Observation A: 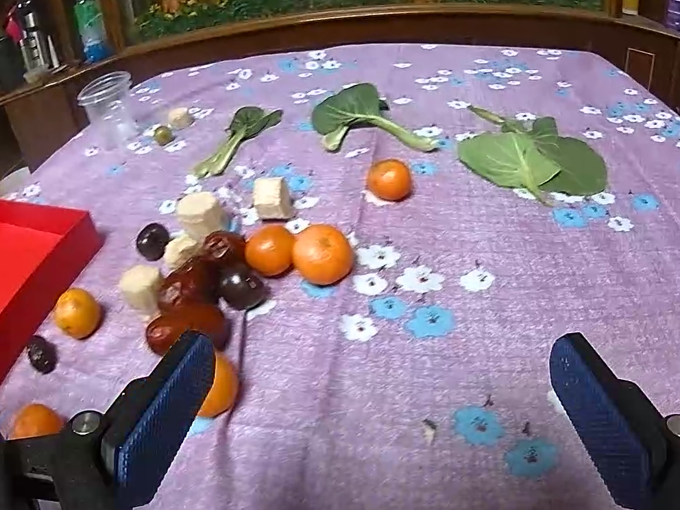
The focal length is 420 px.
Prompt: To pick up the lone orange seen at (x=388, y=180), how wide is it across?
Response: roughly 3.6cm

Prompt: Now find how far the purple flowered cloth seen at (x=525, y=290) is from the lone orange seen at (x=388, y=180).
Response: roughly 12.9cm

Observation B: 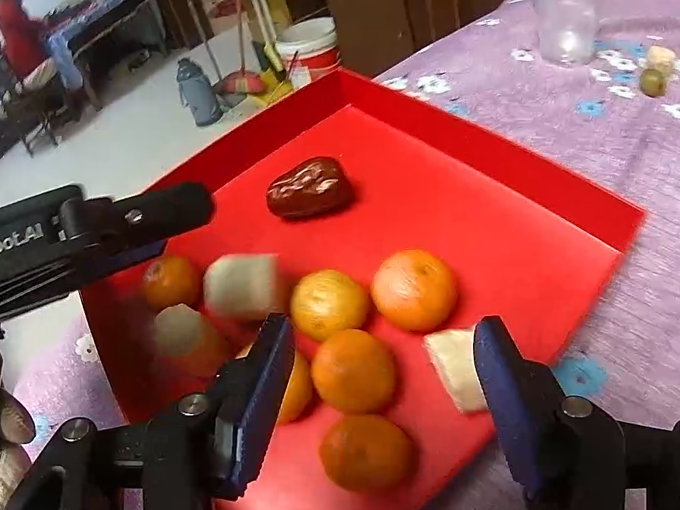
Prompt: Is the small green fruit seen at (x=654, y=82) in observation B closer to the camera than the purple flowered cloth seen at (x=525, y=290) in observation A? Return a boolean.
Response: false

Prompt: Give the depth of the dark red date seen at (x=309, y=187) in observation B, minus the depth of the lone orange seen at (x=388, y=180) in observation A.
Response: -8.2cm

